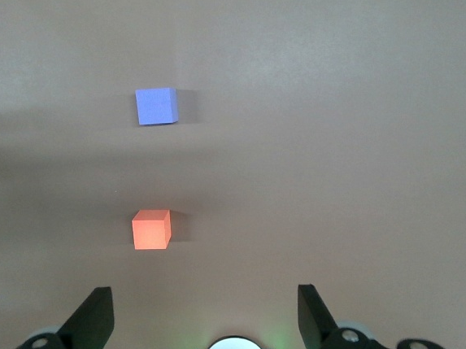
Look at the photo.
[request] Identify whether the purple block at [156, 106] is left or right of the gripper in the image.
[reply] Left
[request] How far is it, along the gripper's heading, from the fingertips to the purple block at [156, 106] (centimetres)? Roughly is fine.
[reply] Around 40cm
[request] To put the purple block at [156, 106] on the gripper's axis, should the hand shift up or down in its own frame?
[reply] Up
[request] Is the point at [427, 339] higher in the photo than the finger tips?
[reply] No
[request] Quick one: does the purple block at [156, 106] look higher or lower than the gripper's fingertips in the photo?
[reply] Higher
